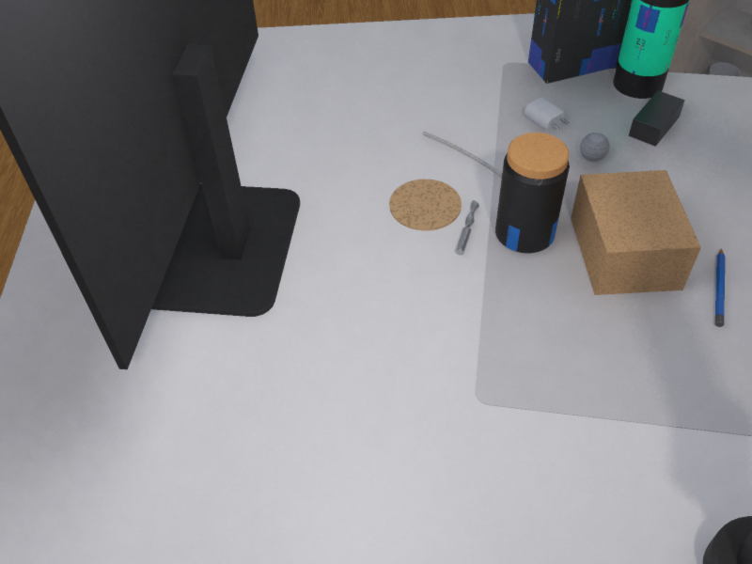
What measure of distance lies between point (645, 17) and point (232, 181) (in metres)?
0.630

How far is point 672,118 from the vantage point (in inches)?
43.47

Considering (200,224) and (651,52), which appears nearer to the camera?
(200,224)

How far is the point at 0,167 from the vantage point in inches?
88.86

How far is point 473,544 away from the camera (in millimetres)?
726

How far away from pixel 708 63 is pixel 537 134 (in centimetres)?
178.8

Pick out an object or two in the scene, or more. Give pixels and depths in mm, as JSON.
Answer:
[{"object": "box", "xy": [634, 232], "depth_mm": 881}, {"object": "monitor", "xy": [142, 155], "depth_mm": 707}]

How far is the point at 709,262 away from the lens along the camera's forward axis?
949 mm

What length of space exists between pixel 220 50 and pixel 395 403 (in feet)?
1.519

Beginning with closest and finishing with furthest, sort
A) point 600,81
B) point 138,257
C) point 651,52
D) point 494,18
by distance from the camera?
point 138,257
point 651,52
point 600,81
point 494,18

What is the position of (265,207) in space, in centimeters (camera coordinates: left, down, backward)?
(14.8, -10.0, -102.5)

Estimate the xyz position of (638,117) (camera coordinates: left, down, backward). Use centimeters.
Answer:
(-37.5, -23.5, -109.3)

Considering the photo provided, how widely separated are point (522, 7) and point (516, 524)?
2.398m

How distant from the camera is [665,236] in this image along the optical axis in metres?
0.876

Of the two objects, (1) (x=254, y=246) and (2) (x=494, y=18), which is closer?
(1) (x=254, y=246)

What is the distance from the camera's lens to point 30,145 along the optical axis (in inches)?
20.53

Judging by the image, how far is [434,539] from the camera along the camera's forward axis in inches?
28.78

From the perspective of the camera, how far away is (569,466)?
0.776 meters
